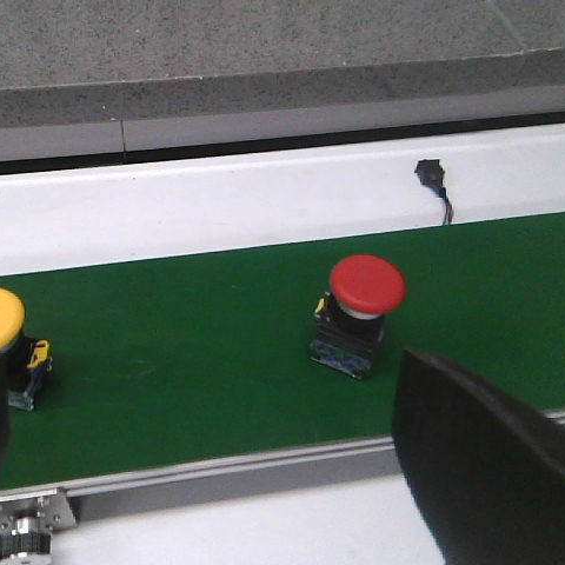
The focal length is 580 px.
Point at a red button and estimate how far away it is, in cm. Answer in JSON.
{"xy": [366, 283], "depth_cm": 29.4}
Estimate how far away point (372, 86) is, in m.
0.529
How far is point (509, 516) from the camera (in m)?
0.073
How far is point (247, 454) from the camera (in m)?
0.319
